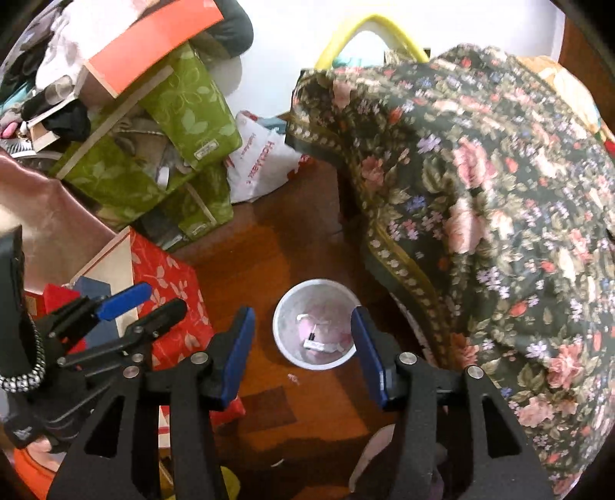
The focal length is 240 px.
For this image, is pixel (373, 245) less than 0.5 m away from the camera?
Yes.
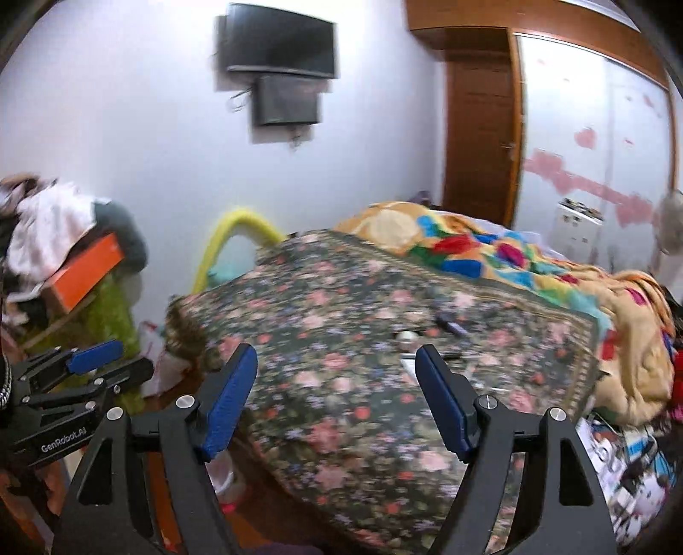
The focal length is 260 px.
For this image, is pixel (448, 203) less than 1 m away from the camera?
No.
